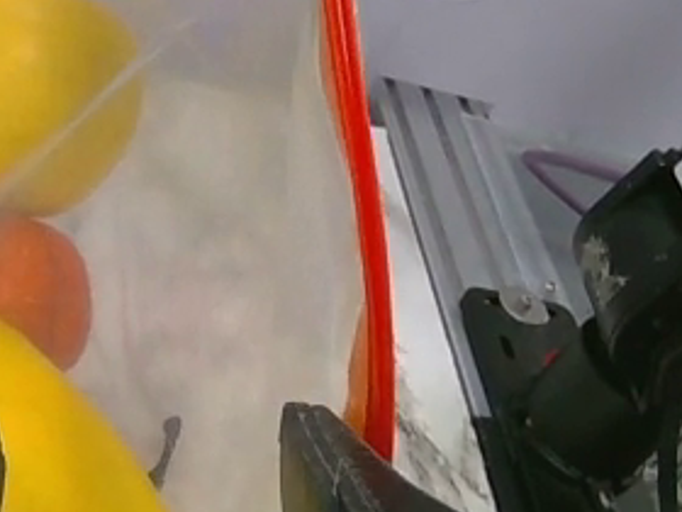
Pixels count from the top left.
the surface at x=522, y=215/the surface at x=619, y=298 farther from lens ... The surface at x=522, y=215.
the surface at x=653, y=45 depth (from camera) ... 71 cm.
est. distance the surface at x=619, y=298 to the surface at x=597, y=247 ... 3 cm.
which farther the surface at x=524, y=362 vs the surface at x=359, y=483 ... The surface at x=524, y=362.
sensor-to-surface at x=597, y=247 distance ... 44 cm.
